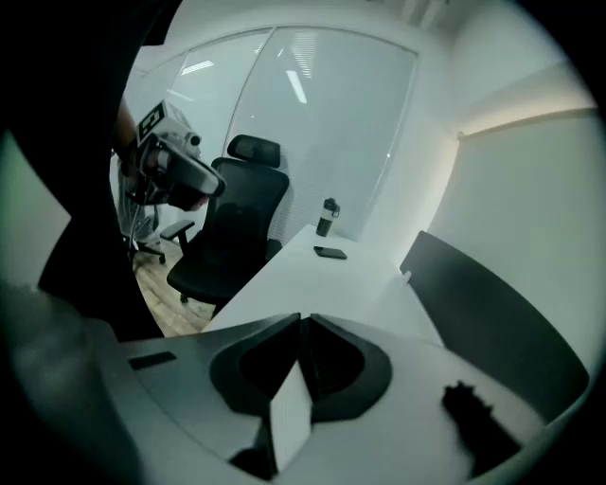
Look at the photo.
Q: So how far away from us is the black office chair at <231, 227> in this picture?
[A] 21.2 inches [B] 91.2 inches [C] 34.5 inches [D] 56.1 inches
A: C
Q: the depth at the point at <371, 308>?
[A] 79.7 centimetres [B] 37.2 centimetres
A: B
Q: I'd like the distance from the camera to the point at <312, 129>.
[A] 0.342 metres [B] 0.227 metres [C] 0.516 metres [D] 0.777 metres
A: D
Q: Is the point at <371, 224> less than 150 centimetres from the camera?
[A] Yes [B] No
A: A
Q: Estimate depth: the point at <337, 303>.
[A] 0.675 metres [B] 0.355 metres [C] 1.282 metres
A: B
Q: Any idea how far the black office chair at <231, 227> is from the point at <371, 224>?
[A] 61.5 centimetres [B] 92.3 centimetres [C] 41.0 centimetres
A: B
